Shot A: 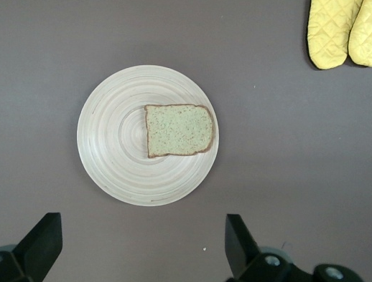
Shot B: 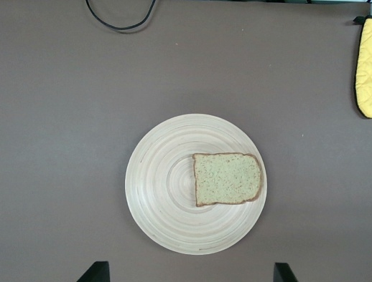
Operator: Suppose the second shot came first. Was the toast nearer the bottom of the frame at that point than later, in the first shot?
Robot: Yes.
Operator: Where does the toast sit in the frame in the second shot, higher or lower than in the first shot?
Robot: Lower.
